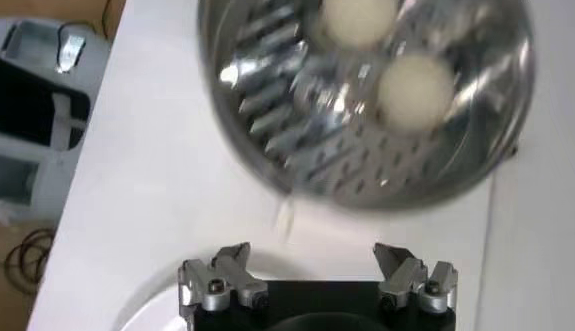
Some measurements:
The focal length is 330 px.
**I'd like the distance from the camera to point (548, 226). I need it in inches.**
19.6

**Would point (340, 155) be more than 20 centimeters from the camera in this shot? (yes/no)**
yes

